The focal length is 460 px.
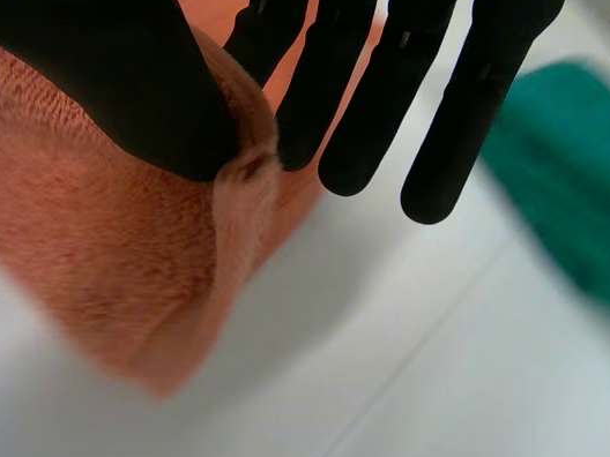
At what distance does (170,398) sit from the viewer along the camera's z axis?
0.655ft

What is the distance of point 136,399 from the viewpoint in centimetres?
19.4

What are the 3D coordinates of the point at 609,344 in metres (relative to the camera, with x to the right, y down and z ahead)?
(0.202, 0.077, 0.311)

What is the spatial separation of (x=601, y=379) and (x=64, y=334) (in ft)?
1.038

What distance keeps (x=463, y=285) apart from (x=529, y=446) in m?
0.097

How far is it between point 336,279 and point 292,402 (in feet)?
0.211

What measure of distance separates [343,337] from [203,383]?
7.4cm

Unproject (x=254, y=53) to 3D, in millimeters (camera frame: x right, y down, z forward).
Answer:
(-14, -50, 128)

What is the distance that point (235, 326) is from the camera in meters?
0.218

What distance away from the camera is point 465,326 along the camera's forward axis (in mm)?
270

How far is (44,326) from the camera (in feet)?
0.610

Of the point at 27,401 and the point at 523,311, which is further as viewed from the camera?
the point at 523,311

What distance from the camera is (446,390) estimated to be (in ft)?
0.837

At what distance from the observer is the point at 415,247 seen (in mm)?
270

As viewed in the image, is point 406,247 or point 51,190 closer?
point 51,190

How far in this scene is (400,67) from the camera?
0.126 meters

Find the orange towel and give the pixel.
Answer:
(108,234)
